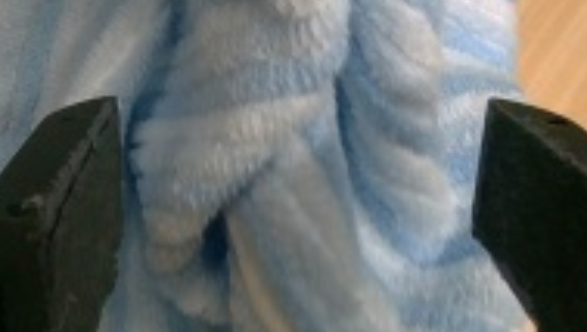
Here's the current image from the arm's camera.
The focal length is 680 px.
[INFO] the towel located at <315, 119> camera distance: 11.1cm
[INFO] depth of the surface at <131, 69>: 13.0cm
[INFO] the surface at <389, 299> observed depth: 12.5cm
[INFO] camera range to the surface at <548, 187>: 8.8cm
